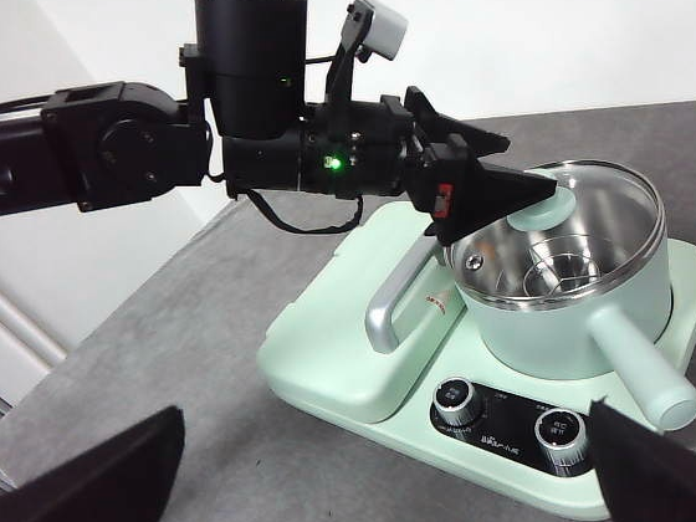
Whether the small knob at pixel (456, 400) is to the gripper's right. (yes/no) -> Yes
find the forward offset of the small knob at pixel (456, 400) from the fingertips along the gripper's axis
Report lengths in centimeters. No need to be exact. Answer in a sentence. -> Looking down the gripper's axis, the fingertips are behind the small knob at pixel (456, 400) by 26 cm.
